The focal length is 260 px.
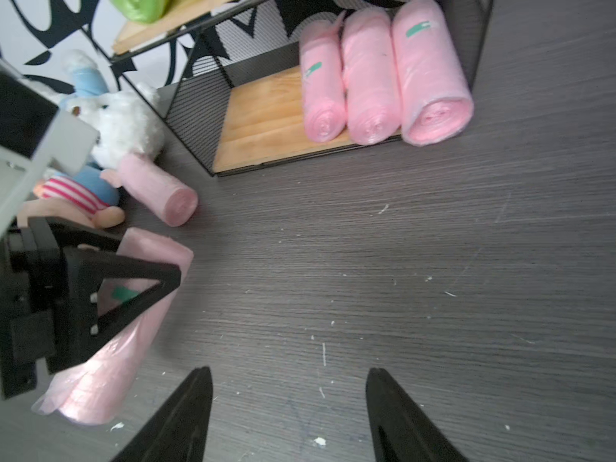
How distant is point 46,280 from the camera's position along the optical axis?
0.138 metres

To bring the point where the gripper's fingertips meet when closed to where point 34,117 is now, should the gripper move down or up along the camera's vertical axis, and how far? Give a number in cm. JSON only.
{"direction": "up", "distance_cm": 10.4}

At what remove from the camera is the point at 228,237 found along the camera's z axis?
0.301 m

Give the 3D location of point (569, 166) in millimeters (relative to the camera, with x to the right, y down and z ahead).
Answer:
(203, -47, 214)

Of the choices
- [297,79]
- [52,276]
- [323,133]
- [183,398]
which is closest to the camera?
[183,398]

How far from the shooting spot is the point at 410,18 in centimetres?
25.6

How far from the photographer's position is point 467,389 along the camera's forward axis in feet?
0.585

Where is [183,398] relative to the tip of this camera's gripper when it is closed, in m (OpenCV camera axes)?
(-0.033, -0.004, -0.019)

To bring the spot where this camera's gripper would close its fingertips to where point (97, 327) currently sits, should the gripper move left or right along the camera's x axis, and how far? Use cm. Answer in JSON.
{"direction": "left", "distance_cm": 13.1}

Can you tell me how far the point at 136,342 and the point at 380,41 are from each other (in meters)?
0.335

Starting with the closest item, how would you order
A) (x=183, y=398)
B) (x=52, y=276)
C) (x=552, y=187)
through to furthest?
(x=183, y=398)
(x=52, y=276)
(x=552, y=187)

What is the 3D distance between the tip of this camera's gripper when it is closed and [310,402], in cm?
13.4

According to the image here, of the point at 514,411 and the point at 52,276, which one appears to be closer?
the point at 52,276

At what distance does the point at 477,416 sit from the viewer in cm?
17.1

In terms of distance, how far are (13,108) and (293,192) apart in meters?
0.219

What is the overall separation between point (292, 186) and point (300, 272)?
0.099 m

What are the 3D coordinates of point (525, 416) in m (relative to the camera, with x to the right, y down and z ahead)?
(0.132, 0.105, 0.165)

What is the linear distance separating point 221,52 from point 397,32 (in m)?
0.367

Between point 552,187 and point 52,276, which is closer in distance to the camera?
point 52,276

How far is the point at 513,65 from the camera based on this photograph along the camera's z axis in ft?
0.887

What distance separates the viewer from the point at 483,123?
0.837 ft

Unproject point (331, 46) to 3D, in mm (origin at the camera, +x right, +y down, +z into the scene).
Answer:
(25, -188, 285)

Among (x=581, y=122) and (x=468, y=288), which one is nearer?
(x=468, y=288)

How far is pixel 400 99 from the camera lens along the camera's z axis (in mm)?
242

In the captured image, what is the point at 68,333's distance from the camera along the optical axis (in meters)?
0.139

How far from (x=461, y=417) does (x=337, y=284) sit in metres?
0.118

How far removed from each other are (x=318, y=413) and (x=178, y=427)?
6.26 inches
